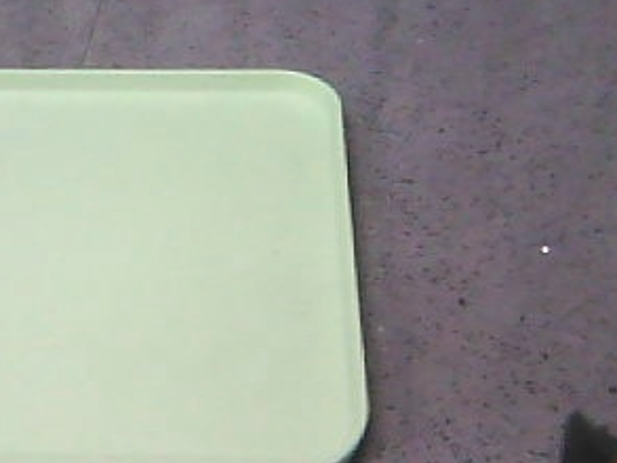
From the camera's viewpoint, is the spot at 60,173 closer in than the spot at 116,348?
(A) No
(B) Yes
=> (A)
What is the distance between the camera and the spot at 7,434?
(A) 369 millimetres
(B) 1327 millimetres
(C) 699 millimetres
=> (A)
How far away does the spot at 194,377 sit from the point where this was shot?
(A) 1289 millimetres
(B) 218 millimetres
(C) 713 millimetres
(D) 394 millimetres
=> (D)
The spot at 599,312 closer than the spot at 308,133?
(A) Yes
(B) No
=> (A)
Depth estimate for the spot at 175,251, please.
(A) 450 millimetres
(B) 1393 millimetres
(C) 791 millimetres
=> (A)
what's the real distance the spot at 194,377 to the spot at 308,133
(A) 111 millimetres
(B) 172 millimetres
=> (B)
